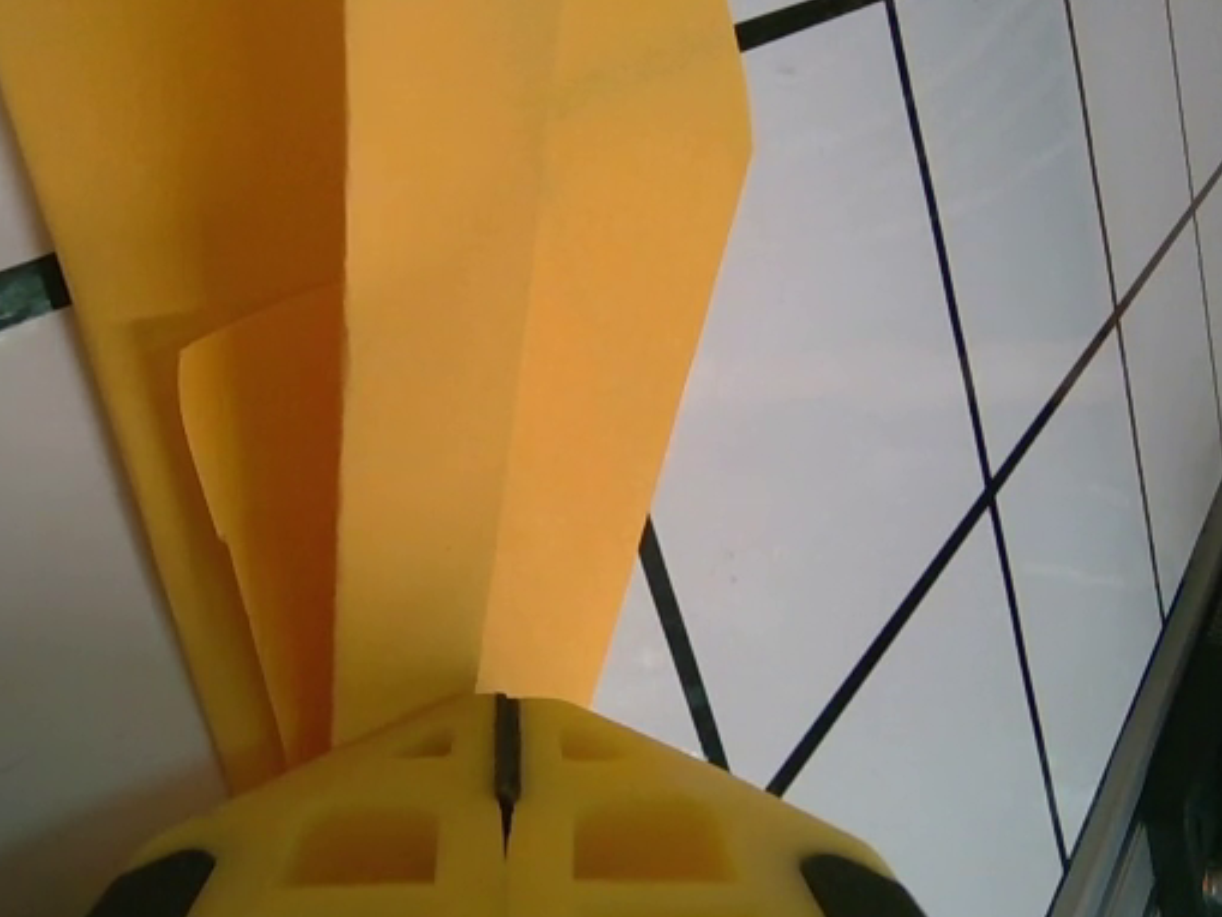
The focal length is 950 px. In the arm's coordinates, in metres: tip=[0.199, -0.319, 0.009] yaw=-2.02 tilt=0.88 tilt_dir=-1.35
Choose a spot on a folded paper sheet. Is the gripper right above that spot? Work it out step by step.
Folded paper sheet: pixel (498, 253)
Where the gripper would land: (467, 734)
Error right in the picture: about -0.003 m
Error up in the picture: about 0.048 m
Picture right, in the arm's axes = (cos(yaw), sin(yaw)) = (cos(-2.02), sin(-2.02)) = (-0.434, -0.901)
Picture up, in the arm's axes = (-sin(yaw), cos(yaw)) = (0.901, -0.434)
Move = error right * picture right + error up * picture up = -0.003 * (-0.434, -0.901) + 0.048 * (0.901, -0.434) = (0.045, -0.018) m
New position = tip + move = (0.199, -0.319) + (0.045, -0.018) = (0.244, -0.337) m
Length of the move = sqrt(0.045^2 + (-0.018)^2) = 0.048 m
Lined up (within 0.02 m)? 0.048 >= 0.02, so no
